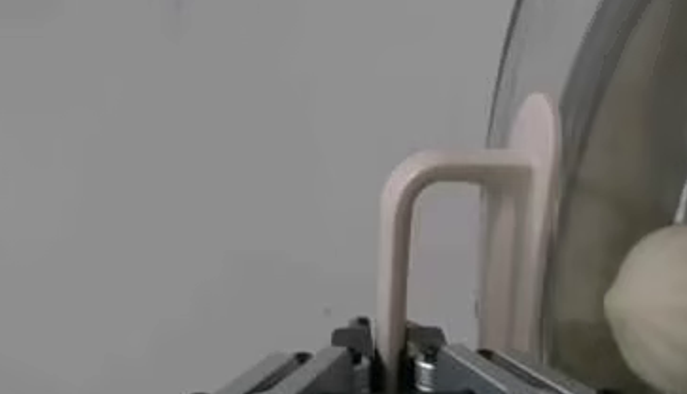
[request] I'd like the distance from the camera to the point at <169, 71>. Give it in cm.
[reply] The camera is 47.1 cm from the point at <169, 71>.
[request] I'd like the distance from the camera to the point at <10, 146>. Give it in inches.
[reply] I'd estimate 18.8 in.
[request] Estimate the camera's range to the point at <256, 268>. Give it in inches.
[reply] I'd estimate 19.5 in.
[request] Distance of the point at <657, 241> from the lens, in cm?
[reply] Roughly 28.3 cm.
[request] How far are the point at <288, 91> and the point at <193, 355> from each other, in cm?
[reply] roughly 22.4 cm
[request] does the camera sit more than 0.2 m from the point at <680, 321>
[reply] Yes.
